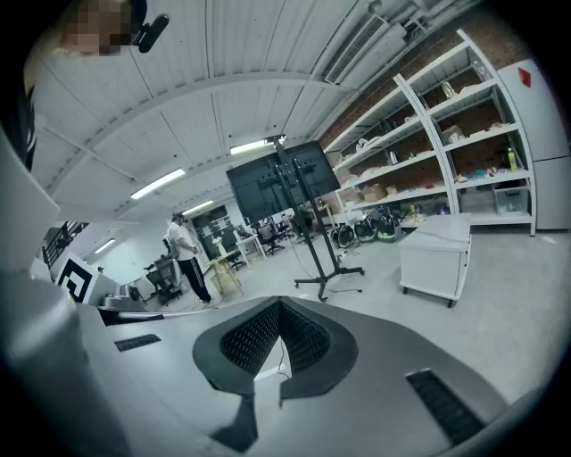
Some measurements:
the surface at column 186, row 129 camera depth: 1.68 m
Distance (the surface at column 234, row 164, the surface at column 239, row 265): 3.04 m
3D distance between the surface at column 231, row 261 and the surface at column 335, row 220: 3.49 m
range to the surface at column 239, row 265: 4.18 m
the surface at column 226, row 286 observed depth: 2.29 m
